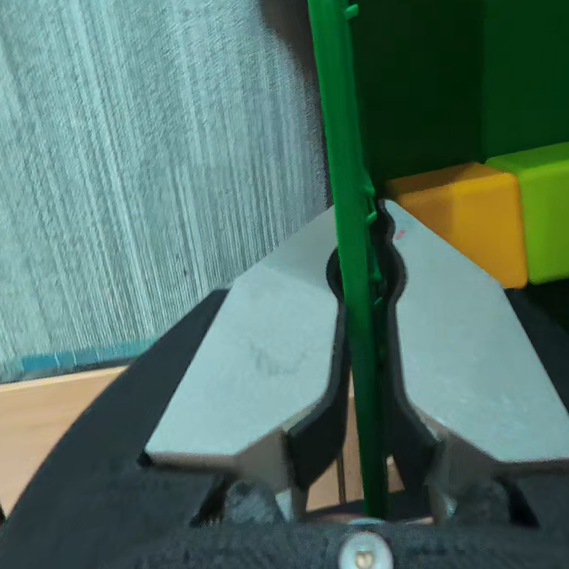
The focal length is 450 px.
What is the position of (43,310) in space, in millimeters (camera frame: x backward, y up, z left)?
(-1198, -47, 539)

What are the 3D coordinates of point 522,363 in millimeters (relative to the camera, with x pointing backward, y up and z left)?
(-74, -13, -42)

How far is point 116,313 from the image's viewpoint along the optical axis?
1.211m

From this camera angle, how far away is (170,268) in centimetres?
117.1

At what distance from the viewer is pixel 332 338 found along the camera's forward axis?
84mm

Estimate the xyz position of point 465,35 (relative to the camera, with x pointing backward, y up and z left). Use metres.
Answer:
(-0.150, 0.092, -0.067)

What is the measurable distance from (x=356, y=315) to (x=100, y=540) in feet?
0.185

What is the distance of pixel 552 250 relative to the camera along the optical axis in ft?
0.453

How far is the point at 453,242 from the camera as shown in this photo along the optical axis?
140 mm

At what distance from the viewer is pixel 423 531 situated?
0.174 feet

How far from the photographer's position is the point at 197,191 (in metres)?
1.098

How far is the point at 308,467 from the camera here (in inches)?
2.99

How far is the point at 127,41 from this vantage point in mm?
967
